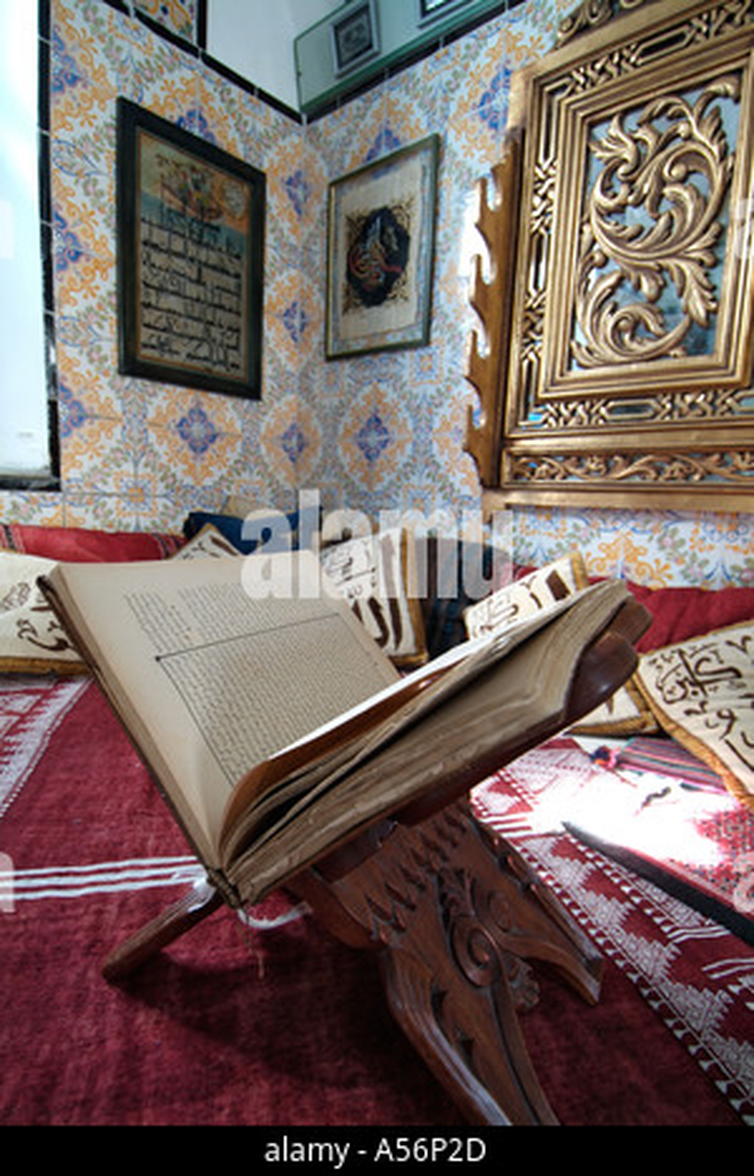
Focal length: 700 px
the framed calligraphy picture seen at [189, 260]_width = 35 centimetres
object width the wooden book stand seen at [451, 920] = 20 centimetres
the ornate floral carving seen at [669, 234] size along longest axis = 53 centimetres
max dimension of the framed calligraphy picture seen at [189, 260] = 67 centimetres
